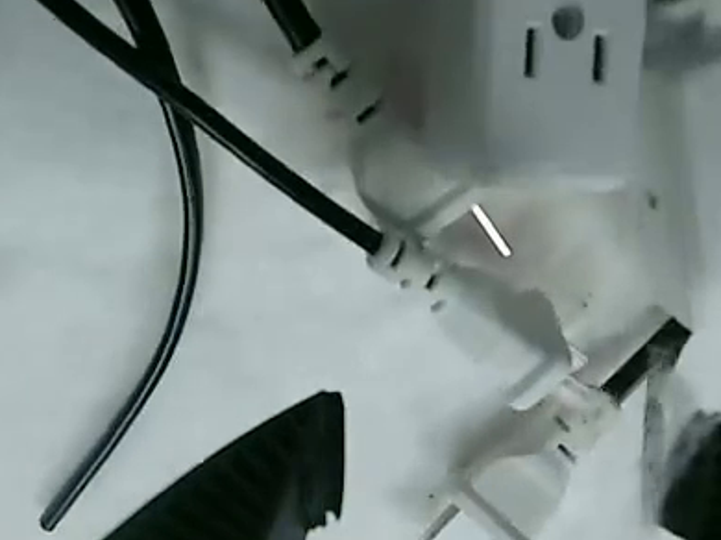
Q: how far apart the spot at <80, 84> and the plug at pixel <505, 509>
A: 0.116 metres.
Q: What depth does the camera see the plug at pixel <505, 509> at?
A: 0.173 metres.
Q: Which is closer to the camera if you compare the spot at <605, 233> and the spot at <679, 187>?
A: The spot at <679, 187>.
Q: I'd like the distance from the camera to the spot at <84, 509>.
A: 0.170 metres.
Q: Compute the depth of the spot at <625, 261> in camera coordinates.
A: 0.166 metres.
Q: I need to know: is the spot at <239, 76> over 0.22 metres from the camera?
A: No.
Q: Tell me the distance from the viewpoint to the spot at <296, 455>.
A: 0.116 metres.
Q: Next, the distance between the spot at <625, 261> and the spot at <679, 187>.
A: 0.033 metres.
